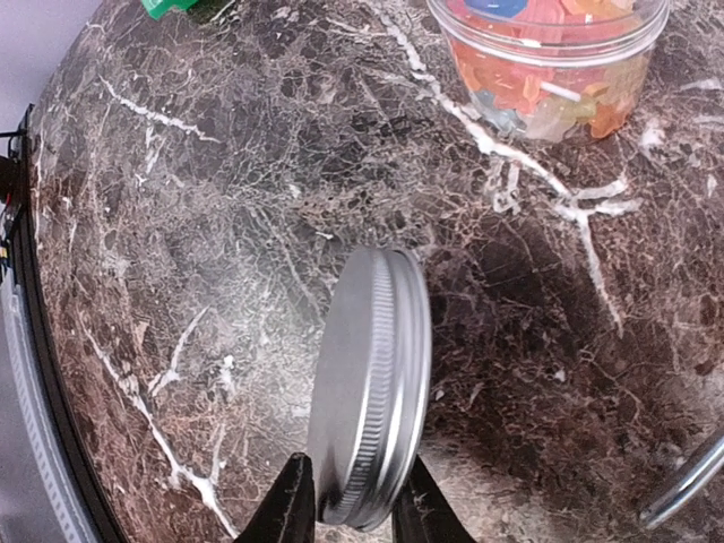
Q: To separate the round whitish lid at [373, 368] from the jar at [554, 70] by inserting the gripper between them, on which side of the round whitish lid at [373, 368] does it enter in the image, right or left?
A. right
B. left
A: A. right
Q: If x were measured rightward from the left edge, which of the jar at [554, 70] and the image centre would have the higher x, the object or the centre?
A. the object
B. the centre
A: A. the object
